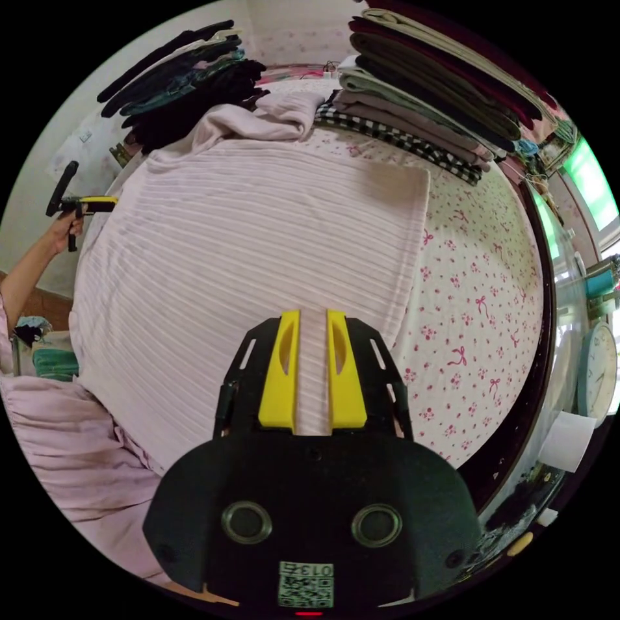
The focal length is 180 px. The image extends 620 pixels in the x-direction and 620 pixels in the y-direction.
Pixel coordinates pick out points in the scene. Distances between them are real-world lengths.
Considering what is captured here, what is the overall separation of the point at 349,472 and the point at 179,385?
0.718ft

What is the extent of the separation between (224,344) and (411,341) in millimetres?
204

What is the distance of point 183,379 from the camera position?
0.173m

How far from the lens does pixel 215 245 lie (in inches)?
7.99

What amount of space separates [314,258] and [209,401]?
0.198 metres

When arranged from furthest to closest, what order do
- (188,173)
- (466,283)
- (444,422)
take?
(188,173) → (466,283) → (444,422)

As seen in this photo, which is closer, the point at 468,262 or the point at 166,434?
the point at 166,434

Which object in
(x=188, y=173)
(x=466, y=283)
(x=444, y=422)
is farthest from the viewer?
(x=188, y=173)

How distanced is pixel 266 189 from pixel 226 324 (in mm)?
189

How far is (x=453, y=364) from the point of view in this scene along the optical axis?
0.569 ft

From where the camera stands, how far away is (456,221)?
0.212 metres

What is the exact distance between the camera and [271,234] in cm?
20.3

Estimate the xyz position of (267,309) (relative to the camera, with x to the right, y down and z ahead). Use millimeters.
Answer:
(-44, -1, 185)

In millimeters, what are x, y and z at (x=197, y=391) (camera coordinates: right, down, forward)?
(-127, 92, 170)

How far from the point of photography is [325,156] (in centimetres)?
23.7

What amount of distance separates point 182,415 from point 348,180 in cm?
38.3

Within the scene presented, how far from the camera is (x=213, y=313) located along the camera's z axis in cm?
18.6

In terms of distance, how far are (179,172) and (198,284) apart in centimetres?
27.9

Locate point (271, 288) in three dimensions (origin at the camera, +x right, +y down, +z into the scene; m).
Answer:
(-0.041, -0.023, 0.190)

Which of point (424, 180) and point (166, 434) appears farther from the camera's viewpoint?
point (424, 180)

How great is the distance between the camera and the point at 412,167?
0.236 m

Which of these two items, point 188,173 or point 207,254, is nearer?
point 207,254

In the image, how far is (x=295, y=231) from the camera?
203 millimetres
